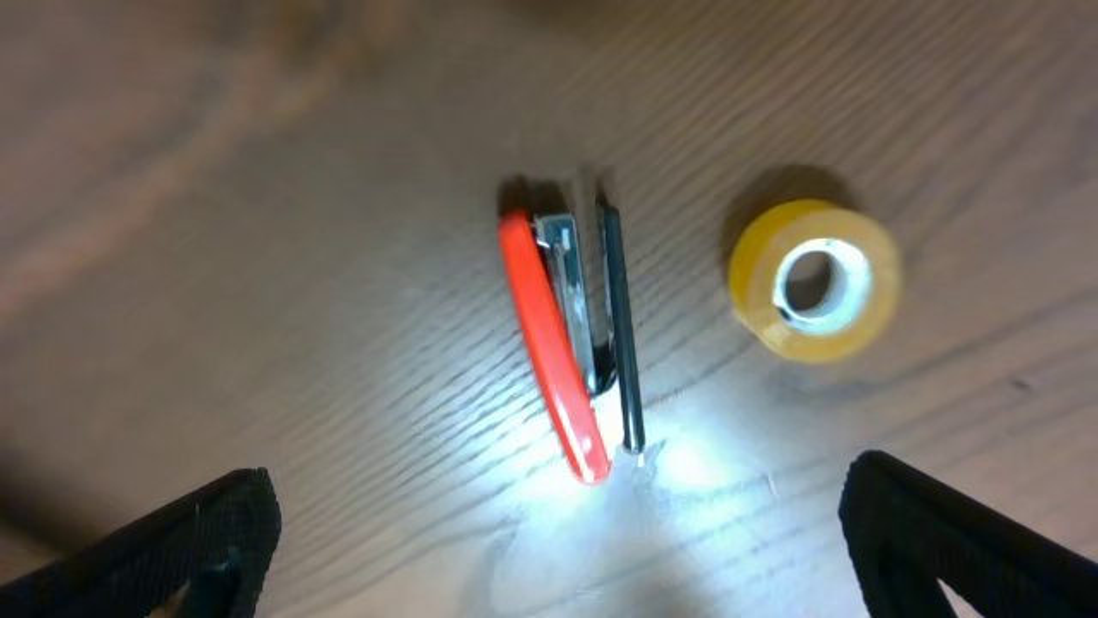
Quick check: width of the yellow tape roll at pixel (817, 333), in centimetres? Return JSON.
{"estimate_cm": 5.8}

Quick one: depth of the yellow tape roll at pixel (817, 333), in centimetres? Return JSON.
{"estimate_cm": 19.7}

